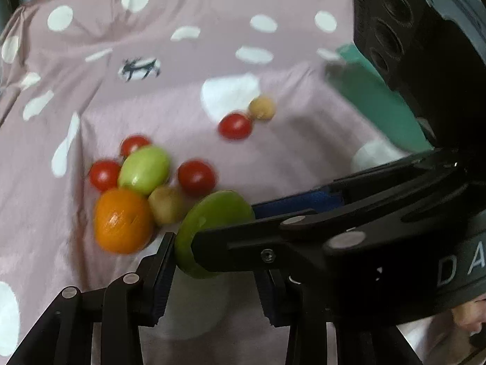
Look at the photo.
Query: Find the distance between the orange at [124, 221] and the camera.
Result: 11.3 cm
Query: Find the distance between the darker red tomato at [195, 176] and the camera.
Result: 15.2 cm
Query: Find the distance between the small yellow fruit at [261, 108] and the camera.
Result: 20.5 cm
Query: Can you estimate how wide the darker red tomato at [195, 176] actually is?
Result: 2.8 cm
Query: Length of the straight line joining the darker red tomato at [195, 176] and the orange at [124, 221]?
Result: 6.0 cm
